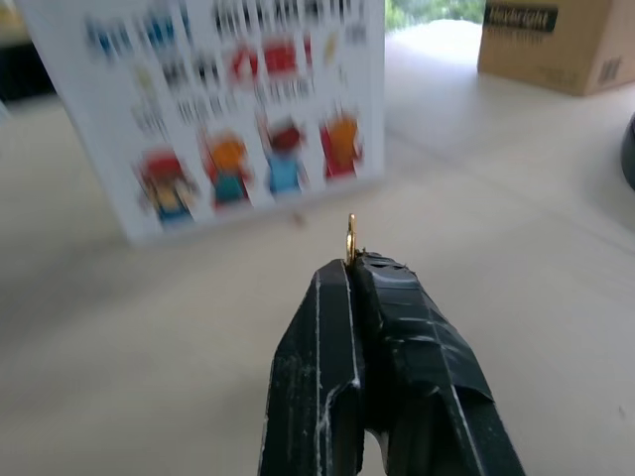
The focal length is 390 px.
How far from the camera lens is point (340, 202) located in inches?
9.30

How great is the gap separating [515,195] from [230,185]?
0.548ft

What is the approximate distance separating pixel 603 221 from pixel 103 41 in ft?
0.853

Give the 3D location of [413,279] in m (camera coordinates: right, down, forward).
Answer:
(0.021, 0.008, 0.081)

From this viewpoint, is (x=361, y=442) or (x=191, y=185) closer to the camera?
(x=361, y=442)

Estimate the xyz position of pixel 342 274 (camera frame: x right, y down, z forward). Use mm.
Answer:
(7, 7, 81)

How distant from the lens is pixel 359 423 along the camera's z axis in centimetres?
5.7

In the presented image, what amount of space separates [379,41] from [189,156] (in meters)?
0.117

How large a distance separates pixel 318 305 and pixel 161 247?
0.560ft

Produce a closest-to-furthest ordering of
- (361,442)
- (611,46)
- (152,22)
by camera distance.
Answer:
1. (361,442)
2. (152,22)
3. (611,46)

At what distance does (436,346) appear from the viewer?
63 mm

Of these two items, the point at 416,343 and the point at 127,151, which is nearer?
the point at 416,343

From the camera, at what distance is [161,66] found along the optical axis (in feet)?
0.587

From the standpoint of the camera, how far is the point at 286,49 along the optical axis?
0.192 meters

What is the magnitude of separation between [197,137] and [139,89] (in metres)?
0.034

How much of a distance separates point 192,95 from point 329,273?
0.145 meters

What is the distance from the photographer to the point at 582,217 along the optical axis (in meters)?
0.212

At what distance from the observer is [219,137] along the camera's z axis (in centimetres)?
20.5

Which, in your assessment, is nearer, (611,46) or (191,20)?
(191,20)

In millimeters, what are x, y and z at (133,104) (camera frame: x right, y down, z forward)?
(-83, -64, 184)

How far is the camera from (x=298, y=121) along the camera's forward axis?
21.4 centimetres

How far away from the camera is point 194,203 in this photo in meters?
0.221

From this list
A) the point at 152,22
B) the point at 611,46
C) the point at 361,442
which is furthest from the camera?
the point at 611,46
